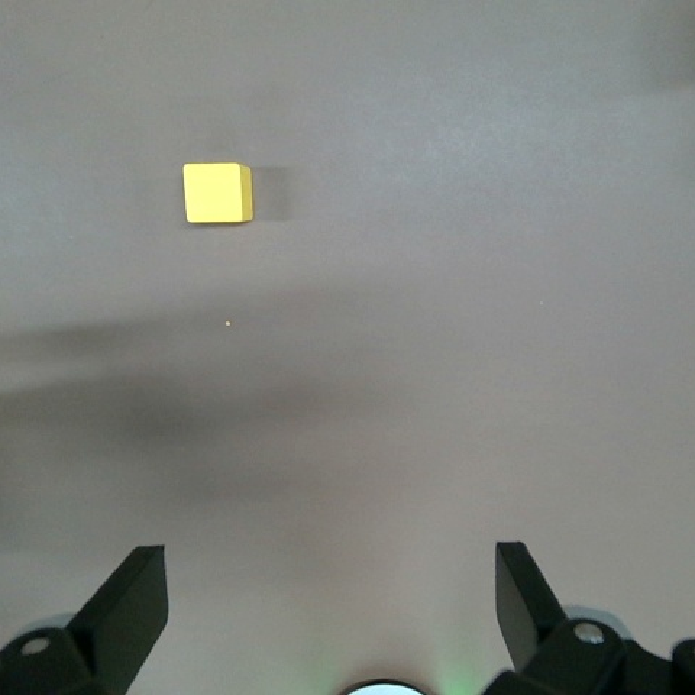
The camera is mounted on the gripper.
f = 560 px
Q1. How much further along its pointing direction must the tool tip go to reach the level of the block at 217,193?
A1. approximately 341 mm

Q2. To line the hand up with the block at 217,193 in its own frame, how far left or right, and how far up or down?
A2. 116 mm left; 157 mm up

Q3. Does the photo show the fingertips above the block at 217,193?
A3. no

